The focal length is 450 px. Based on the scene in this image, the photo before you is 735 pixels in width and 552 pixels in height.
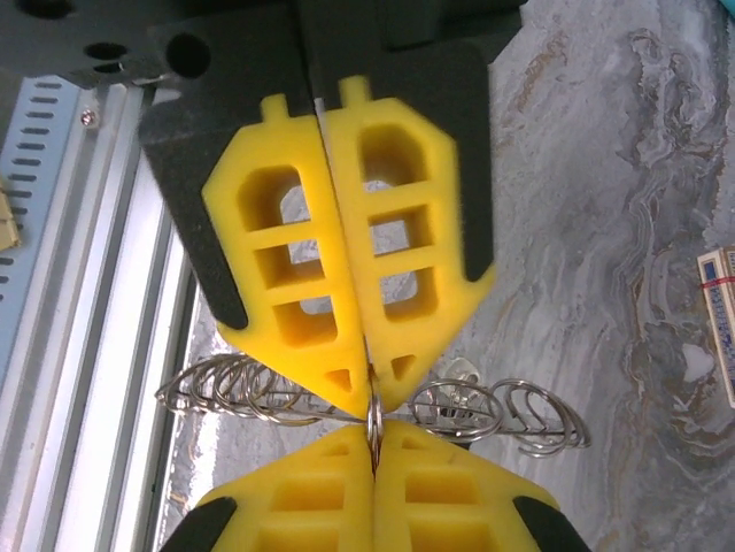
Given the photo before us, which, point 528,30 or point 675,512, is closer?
point 675,512

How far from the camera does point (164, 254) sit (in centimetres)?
27.0

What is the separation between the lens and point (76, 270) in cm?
26.6

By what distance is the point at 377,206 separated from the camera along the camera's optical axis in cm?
7.2

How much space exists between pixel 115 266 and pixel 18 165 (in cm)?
9.5

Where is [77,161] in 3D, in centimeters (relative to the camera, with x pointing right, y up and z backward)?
(-18.5, 7.3, -28.2)

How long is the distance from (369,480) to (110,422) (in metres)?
0.234

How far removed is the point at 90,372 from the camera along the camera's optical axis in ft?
0.830

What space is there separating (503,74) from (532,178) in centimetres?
7.7

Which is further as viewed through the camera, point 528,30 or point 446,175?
point 528,30

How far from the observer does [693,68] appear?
0.300 m

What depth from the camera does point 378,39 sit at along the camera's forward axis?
6.2cm

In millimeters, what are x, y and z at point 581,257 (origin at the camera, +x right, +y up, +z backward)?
(128, 12, -269)

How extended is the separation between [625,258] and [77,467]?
0.335m

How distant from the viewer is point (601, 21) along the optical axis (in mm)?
309

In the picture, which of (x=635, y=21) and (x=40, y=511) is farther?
(x=635, y=21)

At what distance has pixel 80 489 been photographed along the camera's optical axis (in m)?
0.239
